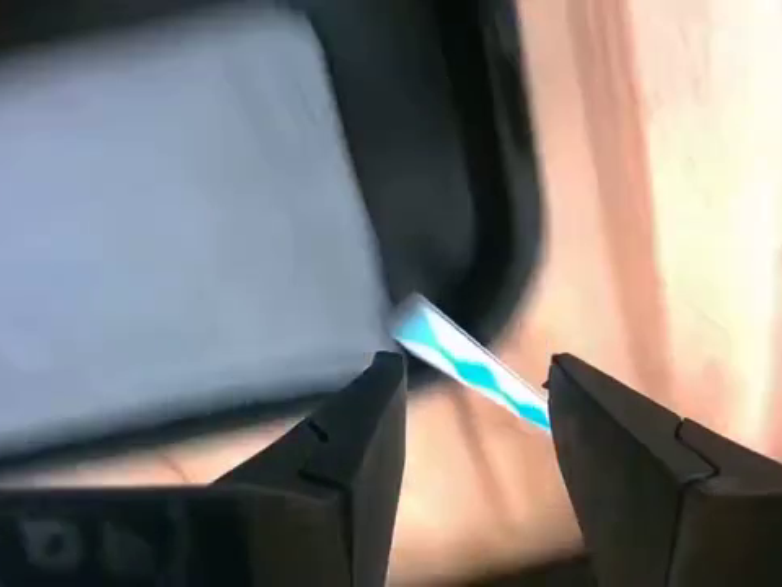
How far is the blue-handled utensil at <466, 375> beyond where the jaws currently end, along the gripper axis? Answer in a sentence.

Depth-wise, along the approach, the blue-handled utensil at <466, 375> lies in front of the fingers by 11.2 cm.

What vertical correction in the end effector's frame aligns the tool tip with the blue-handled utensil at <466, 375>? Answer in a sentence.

In the tool frame, the vertical correction needed to align with the blue-handled utensil at <466, 375> is 6.2 cm down.

